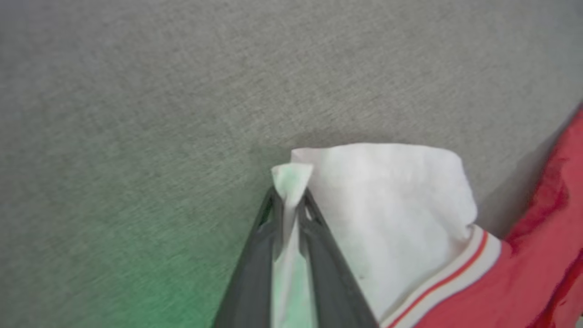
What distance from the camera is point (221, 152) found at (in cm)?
11.5

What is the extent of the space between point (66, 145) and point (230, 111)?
0.243ft

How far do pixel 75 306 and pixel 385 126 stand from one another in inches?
7.11

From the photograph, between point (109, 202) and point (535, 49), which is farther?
point (535, 49)

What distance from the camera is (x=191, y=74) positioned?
0.352 feet

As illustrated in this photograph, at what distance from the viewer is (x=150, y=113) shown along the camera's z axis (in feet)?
0.34

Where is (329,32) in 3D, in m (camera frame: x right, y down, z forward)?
(0.022, -0.068, 0.122)

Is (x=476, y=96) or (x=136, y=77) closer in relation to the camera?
(x=136, y=77)

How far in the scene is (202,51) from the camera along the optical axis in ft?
0.35

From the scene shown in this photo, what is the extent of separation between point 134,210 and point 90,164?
28mm

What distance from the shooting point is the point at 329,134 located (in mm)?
125

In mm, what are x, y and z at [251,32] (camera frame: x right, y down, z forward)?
(-19, -62, 112)

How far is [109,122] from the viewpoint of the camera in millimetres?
101

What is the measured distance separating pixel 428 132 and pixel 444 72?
1.61 inches

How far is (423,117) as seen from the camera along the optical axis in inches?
5.44

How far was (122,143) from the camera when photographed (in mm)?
103

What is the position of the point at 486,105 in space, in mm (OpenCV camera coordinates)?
(134, -35, 149)

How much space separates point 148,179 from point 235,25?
0.09m

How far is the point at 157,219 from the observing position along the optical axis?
108 mm

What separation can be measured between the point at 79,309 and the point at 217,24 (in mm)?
149
